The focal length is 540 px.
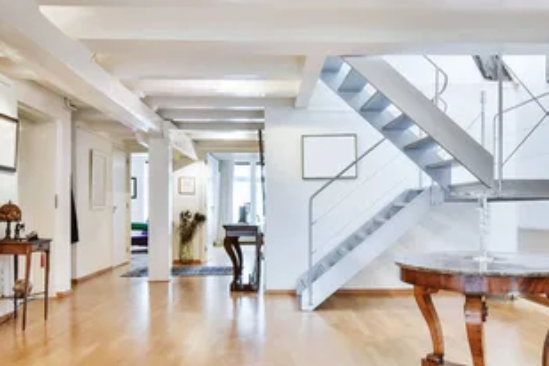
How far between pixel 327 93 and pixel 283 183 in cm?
123

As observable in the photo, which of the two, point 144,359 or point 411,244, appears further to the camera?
point 411,244

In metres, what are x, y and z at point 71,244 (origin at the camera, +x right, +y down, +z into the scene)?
(-2.66, 0.82, 7.18)

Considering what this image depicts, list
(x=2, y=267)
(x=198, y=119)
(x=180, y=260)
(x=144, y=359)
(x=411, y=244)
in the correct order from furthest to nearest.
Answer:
(x=180, y=260) > (x=198, y=119) > (x=411, y=244) > (x=2, y=267) > (x=144, y=359)

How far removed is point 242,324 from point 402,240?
257 centimetres

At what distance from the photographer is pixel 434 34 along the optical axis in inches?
161

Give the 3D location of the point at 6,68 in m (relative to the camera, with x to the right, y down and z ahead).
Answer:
(-2.40, -1.02, 4.97)

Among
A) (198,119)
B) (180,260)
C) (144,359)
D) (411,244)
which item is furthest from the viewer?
(180,260)

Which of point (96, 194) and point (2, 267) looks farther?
point (96, 194)

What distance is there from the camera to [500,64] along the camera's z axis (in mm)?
4716

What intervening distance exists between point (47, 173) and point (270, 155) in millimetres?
2622

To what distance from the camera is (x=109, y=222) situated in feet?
29.7

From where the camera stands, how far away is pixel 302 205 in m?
6.66

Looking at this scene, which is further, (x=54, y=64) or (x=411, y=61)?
(x=411, y=61)

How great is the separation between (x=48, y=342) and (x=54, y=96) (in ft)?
10.5

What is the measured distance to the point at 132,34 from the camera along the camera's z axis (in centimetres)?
407

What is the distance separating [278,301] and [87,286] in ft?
8.98

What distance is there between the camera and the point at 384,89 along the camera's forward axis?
181 inches

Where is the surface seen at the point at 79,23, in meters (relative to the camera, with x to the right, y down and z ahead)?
(-1.45, -1.18, 4.14)

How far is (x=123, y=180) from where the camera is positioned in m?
10.1

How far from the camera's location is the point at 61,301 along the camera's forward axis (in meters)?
6.13

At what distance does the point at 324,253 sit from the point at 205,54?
290 centimetres

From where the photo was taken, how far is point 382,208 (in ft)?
21.1
